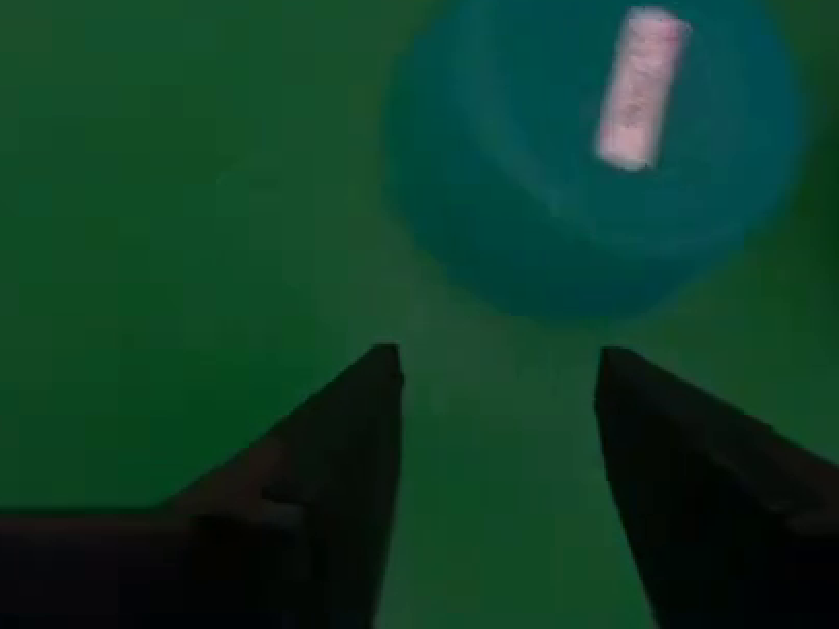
side shift to align with the label - right: 3.8 cm
EE-frame vertical error the label - up: 4.0 cm
the label depth (from camera) - 17.2 cm
